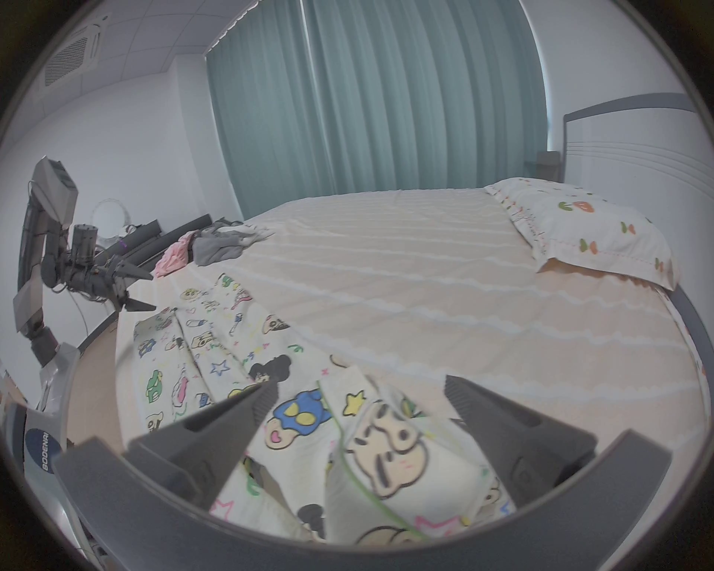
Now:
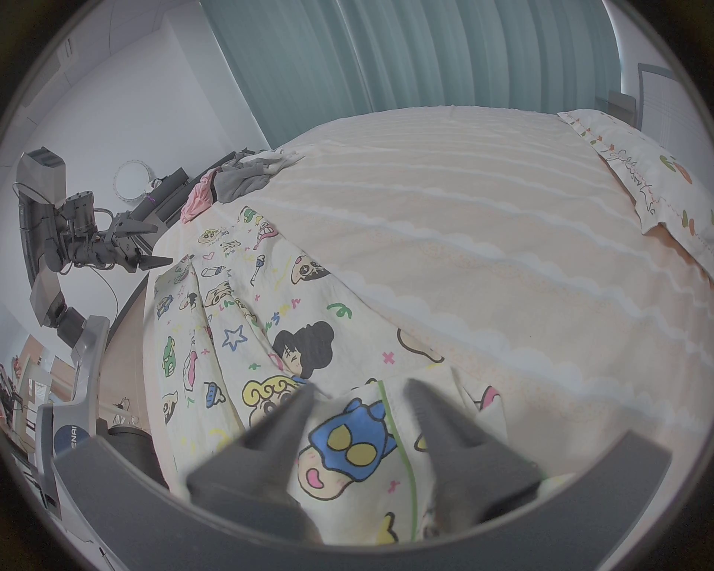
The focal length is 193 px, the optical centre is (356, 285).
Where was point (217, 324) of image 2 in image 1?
[204, 359]
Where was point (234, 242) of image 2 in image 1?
[214, 302]
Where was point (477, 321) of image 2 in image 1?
[381, 349]
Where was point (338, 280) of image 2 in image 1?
[295, 331]
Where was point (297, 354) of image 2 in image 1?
[266, 376]
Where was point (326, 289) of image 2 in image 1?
[287, 336]
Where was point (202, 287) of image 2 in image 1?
[187, 334]
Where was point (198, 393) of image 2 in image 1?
[189, 404]
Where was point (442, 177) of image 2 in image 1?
[374, 258]
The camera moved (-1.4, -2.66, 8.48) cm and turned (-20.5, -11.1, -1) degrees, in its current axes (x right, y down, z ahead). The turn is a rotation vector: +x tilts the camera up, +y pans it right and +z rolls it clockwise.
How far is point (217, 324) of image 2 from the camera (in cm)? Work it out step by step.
Same point in image 1: (204, 359)
Lens distortion: too large to triangulate
Depth by eye ≈ 15.5 cm
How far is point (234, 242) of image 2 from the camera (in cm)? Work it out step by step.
Same point in image 1: (214, 302)
Lens distortion: too large to triangulate
Depth by eye ≈ 27.9 cm
